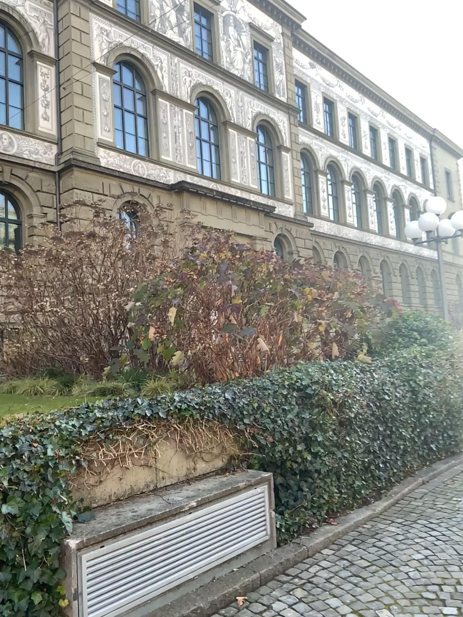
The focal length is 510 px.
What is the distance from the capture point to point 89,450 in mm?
3164

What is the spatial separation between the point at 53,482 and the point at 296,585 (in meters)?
1.73

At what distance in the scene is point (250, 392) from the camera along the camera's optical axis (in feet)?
14.2

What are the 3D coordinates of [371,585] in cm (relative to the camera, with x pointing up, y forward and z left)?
(-182, 329, -90)

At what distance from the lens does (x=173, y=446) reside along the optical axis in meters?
3.72

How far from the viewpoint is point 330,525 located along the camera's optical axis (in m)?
4.25

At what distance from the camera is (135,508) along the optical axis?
3.05 m

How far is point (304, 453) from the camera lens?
4.39 m

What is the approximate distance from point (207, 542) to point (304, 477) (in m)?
1.33

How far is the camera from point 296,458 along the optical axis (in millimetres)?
4395

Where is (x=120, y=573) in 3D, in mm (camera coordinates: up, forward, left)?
(-1508, 2850, 609)

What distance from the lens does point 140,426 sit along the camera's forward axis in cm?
348

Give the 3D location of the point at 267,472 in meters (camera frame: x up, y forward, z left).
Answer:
(-1.39, 4.20, -0.30)

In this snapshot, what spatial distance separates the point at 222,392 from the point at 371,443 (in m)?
1.75

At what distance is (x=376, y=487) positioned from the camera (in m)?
4.93

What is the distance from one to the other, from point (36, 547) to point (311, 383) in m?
2.89
